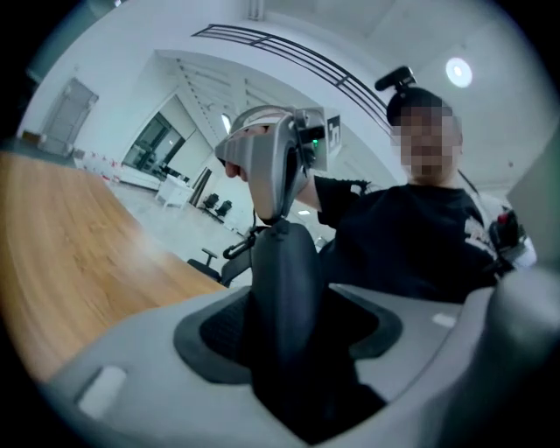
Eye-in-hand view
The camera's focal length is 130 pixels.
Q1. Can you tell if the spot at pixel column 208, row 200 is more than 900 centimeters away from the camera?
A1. no

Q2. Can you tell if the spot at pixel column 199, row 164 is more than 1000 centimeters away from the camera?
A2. no

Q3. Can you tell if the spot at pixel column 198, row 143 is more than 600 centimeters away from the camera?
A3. no

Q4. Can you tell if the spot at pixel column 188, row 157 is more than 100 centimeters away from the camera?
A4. yes

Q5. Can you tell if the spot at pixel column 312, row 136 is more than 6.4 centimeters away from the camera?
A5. yes

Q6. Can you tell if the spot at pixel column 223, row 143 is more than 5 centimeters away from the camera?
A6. yes

